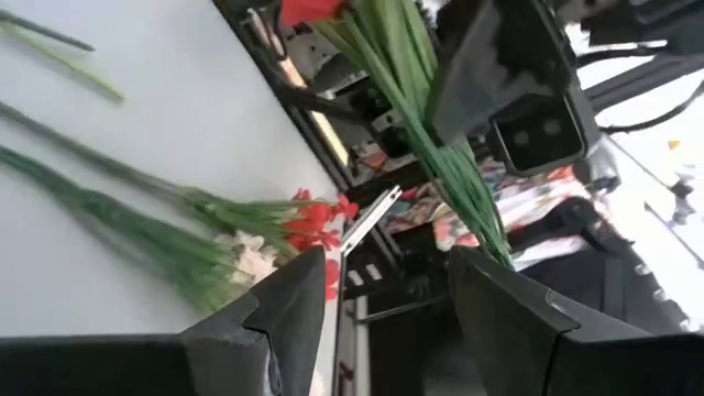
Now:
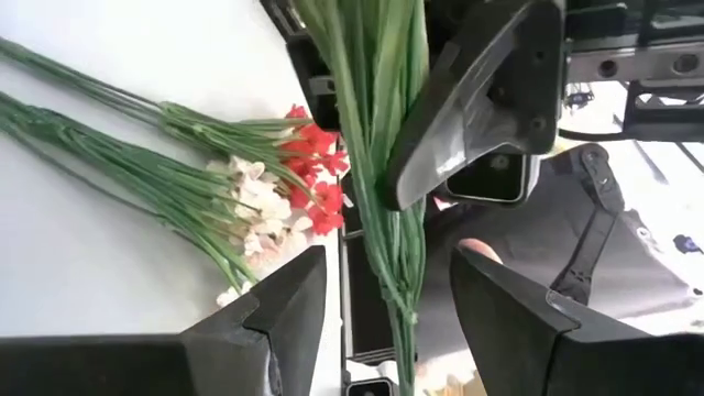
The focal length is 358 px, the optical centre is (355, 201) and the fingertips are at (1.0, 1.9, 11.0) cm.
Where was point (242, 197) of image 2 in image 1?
[241, 265]
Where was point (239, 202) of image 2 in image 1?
[237, 269]
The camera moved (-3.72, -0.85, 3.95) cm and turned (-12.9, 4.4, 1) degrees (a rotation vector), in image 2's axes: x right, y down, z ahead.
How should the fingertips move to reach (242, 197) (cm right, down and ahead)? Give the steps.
In image 1: (241, 265)
Lens distortion: small
With the camera's turn undone = (241, 265) rotated by (12.9, -4.4, -1) degrees = (212, 187)
Disparity in x = 212 − 242 = -30 px
Pixels from centre = 212 − 355 = -143 px
Depth = (focal length × move right − pixels from centre × move ahead) ÷ disparity = (358 × (-3.72) − (-143) × 3.95) ÷ (-30) = (-1331.76 − (-564.85)) ÷ (-30) = -766.91 ÷ (-30) = 25.6 cm
Right of the camera = (x − centre x) × depth ÷ focal length = (242 − 355) × 25.6 ÷ 358 = -8.1 cm
Down from the camera = (y − centre y) × depth ÷ focal length = (197 − 201) × 25.6 ÷ 358 = -0.3 cm
From the fingertips = (right, down, depth) − fingertips = (-8.1, -0.3, 25.6) − (1.0, 1.9, 11.0) = (-9.1, -2.2, 14.6) cm
Between the fingers? no
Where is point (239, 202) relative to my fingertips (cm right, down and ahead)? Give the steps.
In image 1: (237, 269)
Lens distortion: small
With the camera's turn undone = (237, 269) rotated by (12.9, -4.4, -1) degrees = (209, 191)
Disparity in x = 209 − 239 = -30 px
Pixels from centre = 209 − 355 = -146 px
Depth = (focal length × move right − pixels from centre × move ahead) ÷ disparity = (358 × (-3.72) − (-146) × 3.95) ÷ (-30) = (-1331.76 − (-576.7)) ÷ (-30) = -755.06 ÷ (-30) = 25.2 cm
Right of the camera = (x − centre x) × depth ÷ focal length = (239 − 355) × 25.2 ÷ 358 = -8.2 cm
Down from the camera = (y − centre y) × depth ÷ focal length = (202 − 201) × 25.2 ÷ 358 = 0.1 cm
From the fingertips = (right, down, depth) − fingertips = (-8.2, 0.1, 25.2) − (1.0, 1.9, 11.0) = (-9.2, -1.8, 14.2) cm
Between the fingers? no
